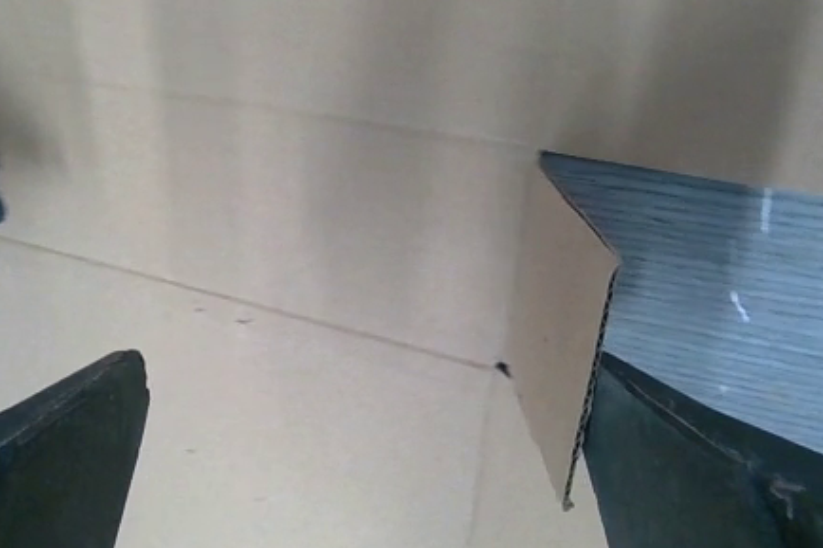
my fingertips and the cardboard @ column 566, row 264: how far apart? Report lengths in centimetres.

About 4.9 cm.

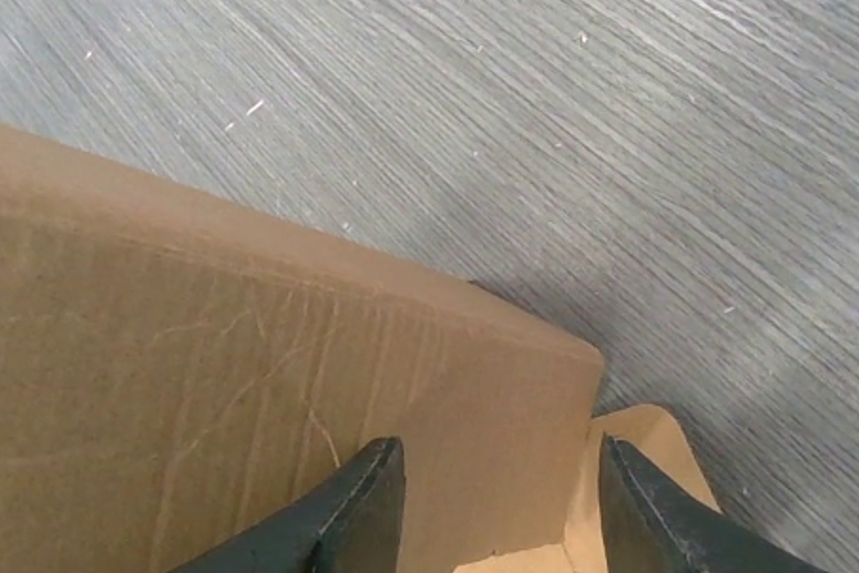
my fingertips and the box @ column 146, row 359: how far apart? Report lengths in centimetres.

About 7.0 cm.

